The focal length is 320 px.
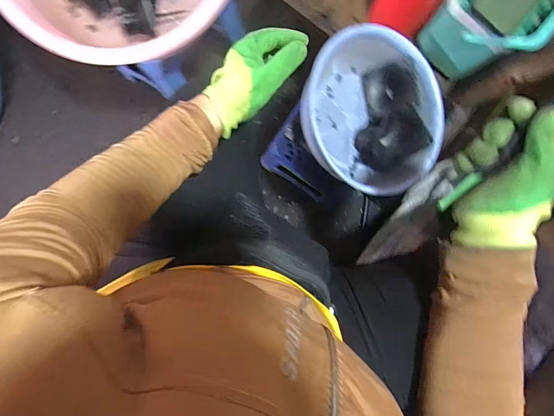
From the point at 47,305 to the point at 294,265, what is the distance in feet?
0.871

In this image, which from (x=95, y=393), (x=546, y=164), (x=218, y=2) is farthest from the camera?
(x=218, y=2)

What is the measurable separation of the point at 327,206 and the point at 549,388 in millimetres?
770

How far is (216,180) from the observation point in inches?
45.33

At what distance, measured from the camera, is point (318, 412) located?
0.170 m

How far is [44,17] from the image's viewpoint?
577 mm

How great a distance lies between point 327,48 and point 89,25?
473mm

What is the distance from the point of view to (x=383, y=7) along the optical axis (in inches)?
26.50

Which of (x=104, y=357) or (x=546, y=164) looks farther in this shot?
(x=546, y=164)

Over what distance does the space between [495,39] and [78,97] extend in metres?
1.194

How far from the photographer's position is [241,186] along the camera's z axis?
1158mm

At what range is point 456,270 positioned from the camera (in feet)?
1.018

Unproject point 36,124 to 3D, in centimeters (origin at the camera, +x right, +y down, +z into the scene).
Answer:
(-83.8, -29.2, 112.0)

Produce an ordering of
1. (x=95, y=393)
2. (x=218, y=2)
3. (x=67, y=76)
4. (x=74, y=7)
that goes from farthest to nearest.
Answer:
(x=67, y=76), (x=74, y=7), (x=218, y=2), (x=95, y=393)

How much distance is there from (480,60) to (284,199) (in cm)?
68.4

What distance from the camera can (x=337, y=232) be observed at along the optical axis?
1145 millimetres

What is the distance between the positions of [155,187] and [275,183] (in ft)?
2.593

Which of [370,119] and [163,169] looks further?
[370,119]

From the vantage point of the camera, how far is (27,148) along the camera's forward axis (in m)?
1.141

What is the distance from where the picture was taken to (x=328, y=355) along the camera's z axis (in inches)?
8.37

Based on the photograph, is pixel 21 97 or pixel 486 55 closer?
pixel 486 55

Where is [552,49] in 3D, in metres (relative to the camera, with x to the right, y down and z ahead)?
(0.410, -0.235, 0.477)

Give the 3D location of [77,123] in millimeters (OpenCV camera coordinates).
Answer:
(-707, -298, 1138)
